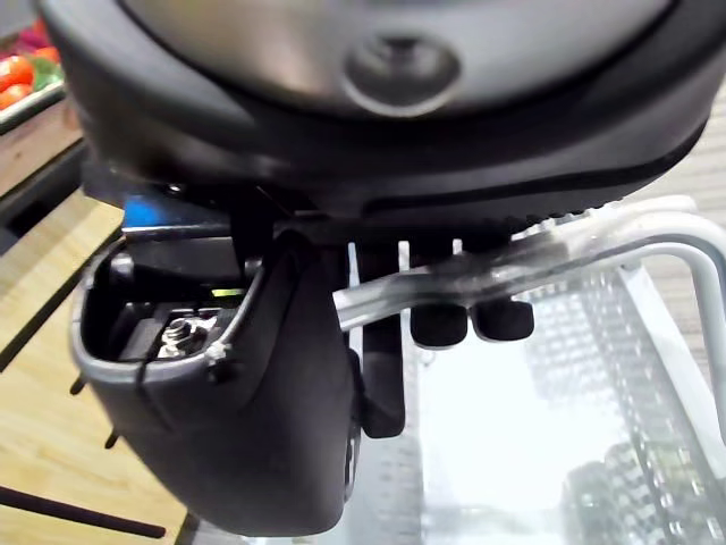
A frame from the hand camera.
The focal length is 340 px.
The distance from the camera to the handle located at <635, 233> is 95 mm.
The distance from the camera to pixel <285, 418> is 60 mm.
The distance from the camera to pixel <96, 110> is 48 mm.
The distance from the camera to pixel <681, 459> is 201 mm.
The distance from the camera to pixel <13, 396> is 406 mm.
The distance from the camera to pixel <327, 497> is 78 mm.
